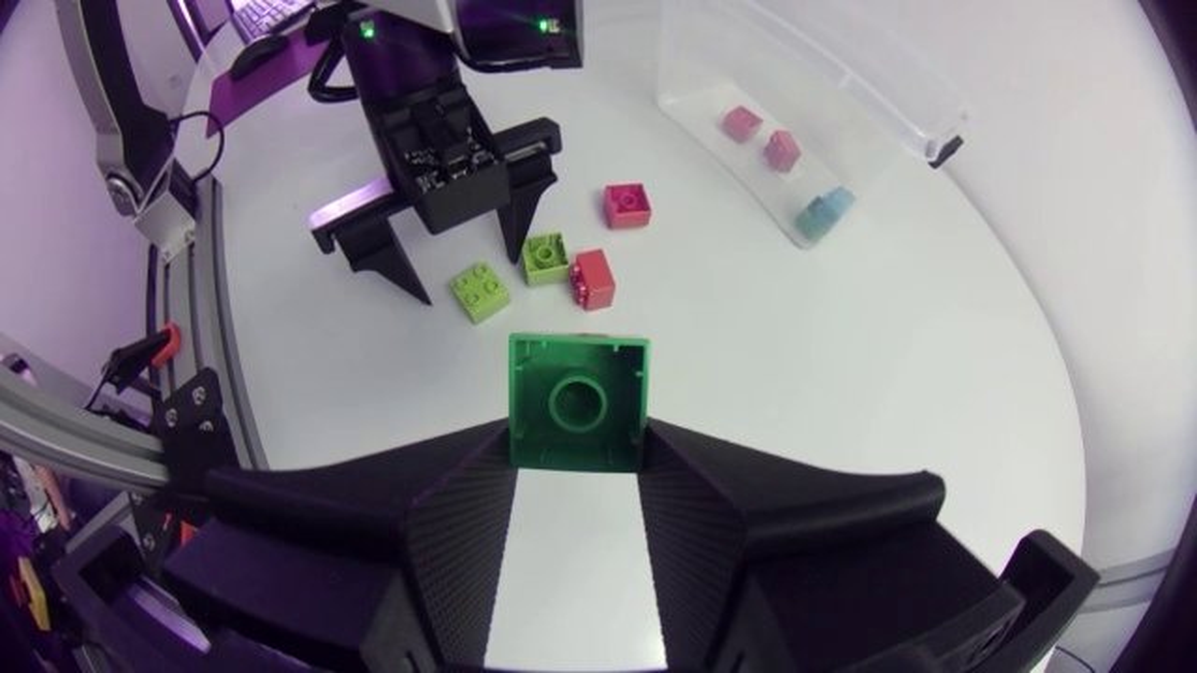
Q1. Can I get the width of the green brick at <580, 374>? (in centimetres)
A1. 3.2 cm

Q2. How far do you reckon the pink brick at <782, 152> is from the green brick at <580, 374>? (in centimetres)
A2. 30.5 cm

Q3. Estimate how far from the lens the green brick at <580, 374> is. (in centimetres)
A3. 9.5 cm

